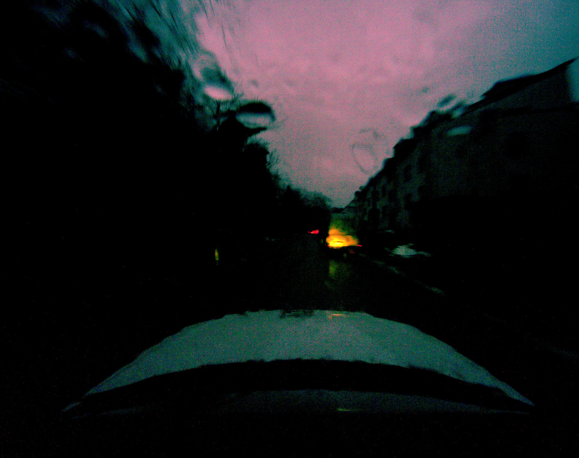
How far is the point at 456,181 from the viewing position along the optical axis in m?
16.6

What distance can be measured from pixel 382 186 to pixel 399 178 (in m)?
6.98

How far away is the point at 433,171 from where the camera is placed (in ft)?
55.4

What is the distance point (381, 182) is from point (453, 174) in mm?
13536

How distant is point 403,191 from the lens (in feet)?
73.7

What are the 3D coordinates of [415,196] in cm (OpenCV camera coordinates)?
(1109, -279, 1972)

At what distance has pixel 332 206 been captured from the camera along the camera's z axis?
513 inches

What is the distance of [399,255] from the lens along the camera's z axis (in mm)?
11851

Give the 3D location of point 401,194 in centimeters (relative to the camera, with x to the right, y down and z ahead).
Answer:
(1146, -343, 2300)

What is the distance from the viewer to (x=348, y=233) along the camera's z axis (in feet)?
42.4

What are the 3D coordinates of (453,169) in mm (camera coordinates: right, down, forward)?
(12354, -4415, 16721)

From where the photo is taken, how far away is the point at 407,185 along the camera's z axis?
2148 centimetres

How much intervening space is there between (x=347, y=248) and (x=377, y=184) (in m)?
22.3

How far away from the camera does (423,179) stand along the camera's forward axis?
18.3 metres

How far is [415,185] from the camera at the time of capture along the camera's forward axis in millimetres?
19725
